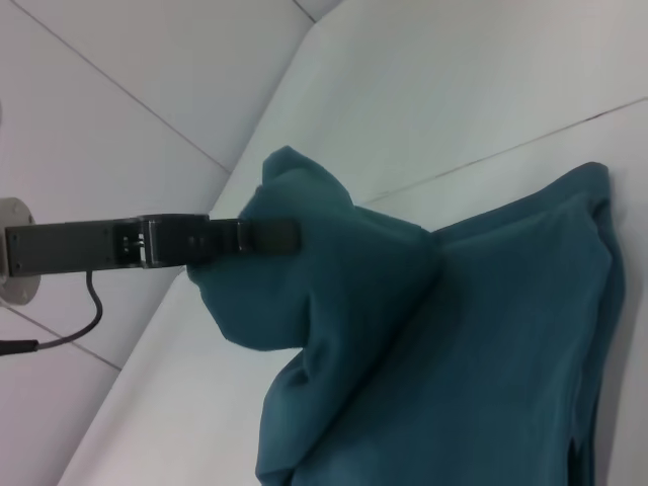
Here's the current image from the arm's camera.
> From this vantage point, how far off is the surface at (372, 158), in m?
0.677
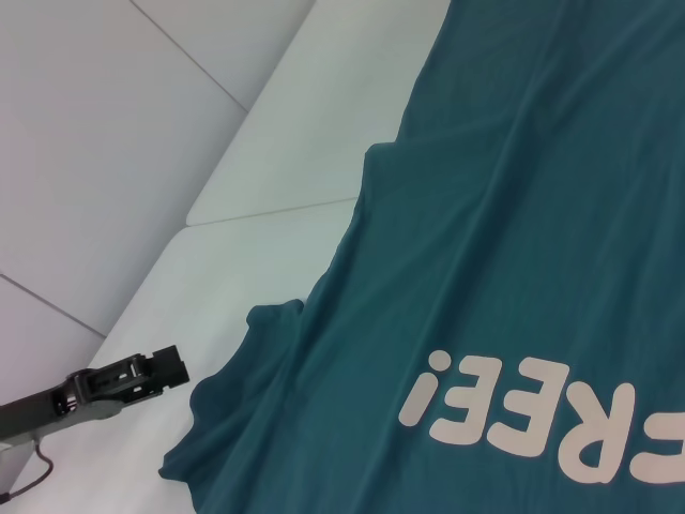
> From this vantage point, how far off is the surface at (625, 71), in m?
0.443
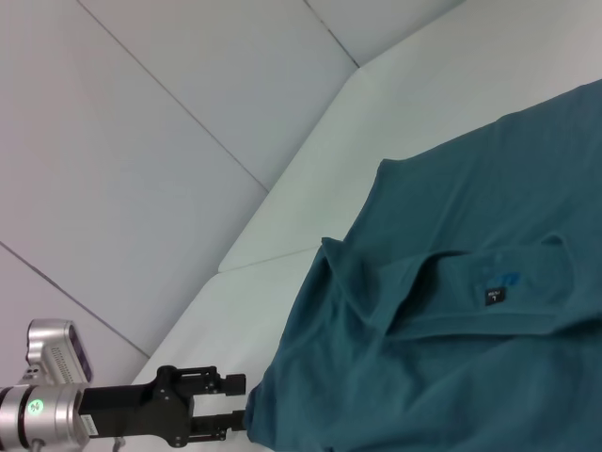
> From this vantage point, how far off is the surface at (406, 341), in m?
0.461
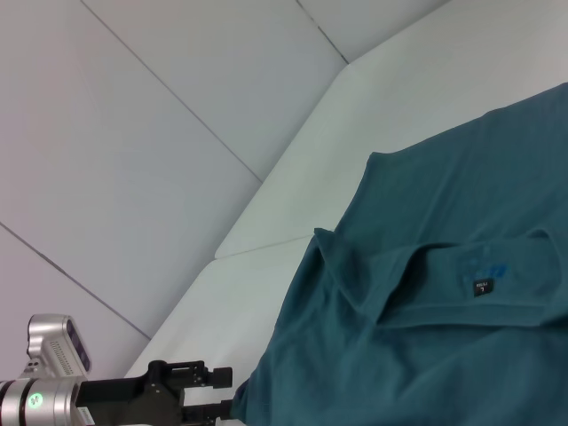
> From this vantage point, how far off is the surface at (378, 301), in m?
0.467
